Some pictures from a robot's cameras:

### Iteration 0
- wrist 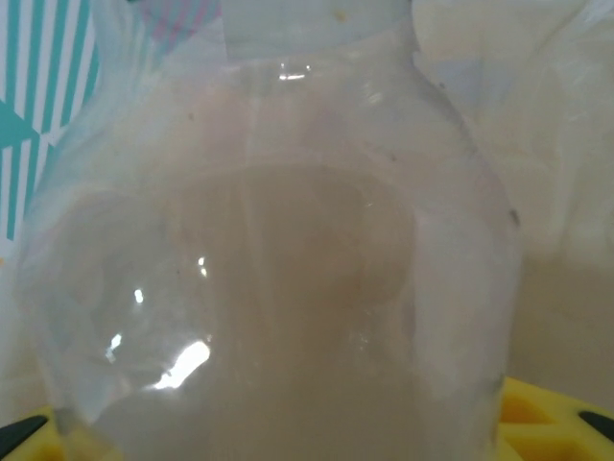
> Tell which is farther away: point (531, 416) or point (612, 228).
Point (612, 228).
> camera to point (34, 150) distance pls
0.23 metres.
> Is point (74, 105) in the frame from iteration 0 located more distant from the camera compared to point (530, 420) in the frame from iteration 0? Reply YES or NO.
YES.

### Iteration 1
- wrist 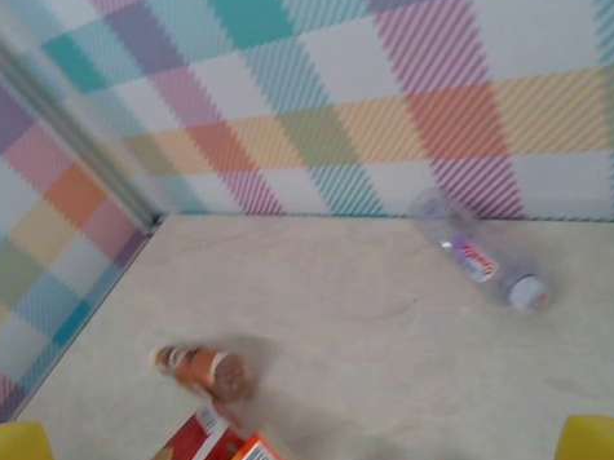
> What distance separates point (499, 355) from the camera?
0.46 metres.
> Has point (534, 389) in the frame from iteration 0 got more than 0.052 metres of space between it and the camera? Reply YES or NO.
YES.
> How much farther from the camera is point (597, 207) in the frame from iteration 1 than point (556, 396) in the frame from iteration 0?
0.45 metres.

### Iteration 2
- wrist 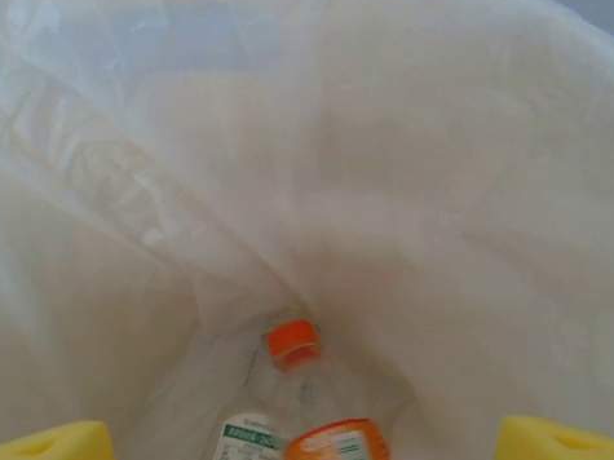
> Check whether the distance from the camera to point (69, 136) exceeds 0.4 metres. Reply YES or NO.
NO.
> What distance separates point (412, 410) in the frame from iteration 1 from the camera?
0.46 metres.

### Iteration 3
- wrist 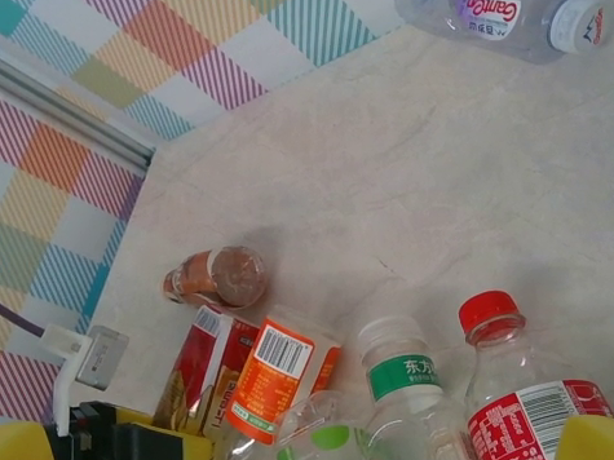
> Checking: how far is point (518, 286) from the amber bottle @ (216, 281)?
0.24 metres.
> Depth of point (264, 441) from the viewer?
0.33 metres.
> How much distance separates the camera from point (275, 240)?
0.49 metres.

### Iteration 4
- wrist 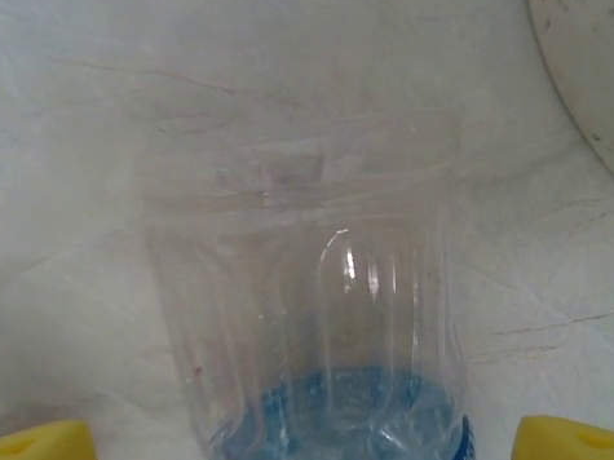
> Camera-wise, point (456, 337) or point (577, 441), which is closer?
Point (577, 441).
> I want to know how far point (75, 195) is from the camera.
0.15 metres.
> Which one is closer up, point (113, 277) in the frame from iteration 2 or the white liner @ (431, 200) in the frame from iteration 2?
The white liner @ (431, 200) in the frame from iteration 2.
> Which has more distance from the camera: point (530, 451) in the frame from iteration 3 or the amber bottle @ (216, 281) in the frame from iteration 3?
The amber bottle @ (216, 281) in the frame from iteration 3.
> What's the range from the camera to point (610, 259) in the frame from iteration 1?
0.48 metres.
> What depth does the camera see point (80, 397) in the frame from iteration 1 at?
0.69 metres.
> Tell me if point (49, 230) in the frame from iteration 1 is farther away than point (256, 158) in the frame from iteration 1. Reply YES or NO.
YES.
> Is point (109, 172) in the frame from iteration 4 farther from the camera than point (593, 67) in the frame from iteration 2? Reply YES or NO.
YES.
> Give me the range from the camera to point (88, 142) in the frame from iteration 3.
0.85 metres.
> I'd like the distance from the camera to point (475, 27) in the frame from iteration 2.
0.13 metres.
